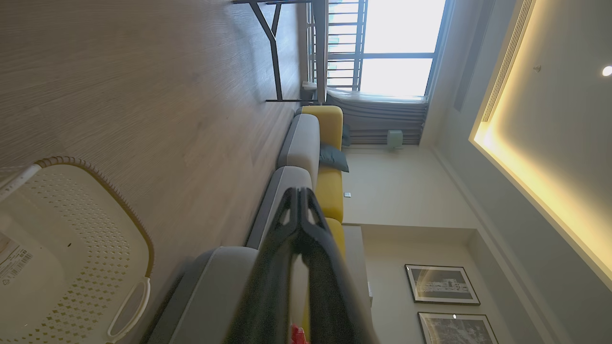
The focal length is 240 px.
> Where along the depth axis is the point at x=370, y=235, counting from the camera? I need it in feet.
8.9
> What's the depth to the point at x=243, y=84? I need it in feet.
4.4
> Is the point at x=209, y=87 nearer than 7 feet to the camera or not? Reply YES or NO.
YES
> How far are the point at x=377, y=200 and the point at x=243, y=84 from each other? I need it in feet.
7.3
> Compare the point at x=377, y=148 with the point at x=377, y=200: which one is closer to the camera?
point at x=377, y=200
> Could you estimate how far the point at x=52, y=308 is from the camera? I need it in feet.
1.3
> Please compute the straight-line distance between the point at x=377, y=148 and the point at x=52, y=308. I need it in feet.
13.1
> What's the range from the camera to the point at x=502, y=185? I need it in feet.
7.8
